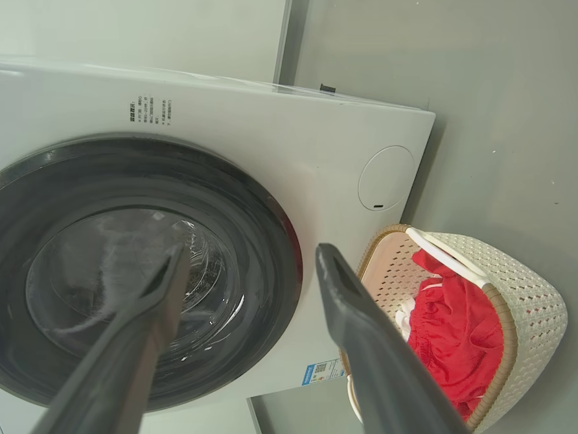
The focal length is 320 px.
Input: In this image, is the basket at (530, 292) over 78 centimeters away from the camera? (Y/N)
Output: N
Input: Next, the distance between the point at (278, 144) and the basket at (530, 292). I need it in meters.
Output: 0.330 meters
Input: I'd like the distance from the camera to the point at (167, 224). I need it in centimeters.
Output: 45.7 centimeters
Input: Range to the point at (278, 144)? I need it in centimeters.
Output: 43.5 centimeters
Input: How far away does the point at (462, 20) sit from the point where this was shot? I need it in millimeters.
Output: 527 millimeters
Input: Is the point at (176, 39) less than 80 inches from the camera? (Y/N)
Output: Y
